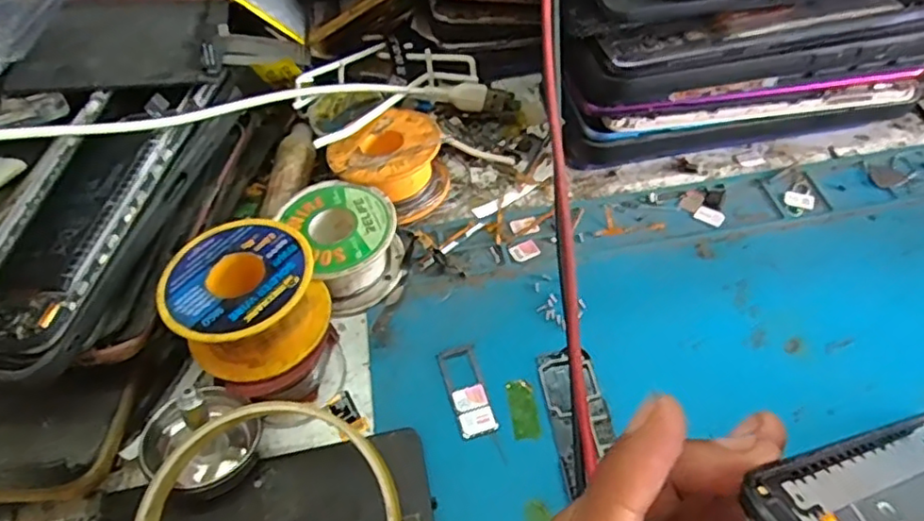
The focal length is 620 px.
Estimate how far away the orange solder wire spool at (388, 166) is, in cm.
30.1
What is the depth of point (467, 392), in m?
0.241
